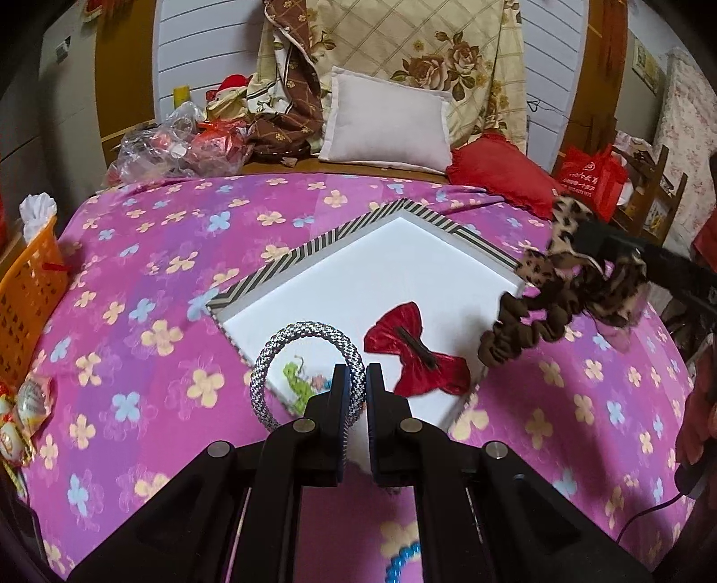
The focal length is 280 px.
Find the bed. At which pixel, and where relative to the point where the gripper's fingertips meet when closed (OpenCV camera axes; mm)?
[157, 277], offset (-268, -66, 164)

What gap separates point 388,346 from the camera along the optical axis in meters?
0.249

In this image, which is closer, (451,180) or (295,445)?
(295,445)

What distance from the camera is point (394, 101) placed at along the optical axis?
0.699m

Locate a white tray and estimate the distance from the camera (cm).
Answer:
[381,268], 33.7 cm

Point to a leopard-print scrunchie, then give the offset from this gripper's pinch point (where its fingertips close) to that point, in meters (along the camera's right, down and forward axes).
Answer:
(578, 286), offset (0.130, -0.043, -0.006)

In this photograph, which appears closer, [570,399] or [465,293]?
[570,399]

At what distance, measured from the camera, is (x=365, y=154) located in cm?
70.2

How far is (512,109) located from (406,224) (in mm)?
775

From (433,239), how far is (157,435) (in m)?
0.420

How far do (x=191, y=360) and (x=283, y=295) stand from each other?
0.121 m

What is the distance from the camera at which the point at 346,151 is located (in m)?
0.696

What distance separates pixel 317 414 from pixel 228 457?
3.6 cm

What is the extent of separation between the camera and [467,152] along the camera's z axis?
2.322ft

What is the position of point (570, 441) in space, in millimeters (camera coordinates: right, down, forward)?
(219, 145, 194)

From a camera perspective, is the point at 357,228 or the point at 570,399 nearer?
the point at 570,399

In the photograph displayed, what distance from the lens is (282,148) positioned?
0.651m

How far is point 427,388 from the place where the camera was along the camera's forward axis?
0.216 meters

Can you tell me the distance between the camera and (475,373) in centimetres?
24.7

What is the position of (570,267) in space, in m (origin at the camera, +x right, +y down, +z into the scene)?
(0.120, -0.019, 0.121)

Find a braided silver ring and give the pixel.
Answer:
[309, 354]
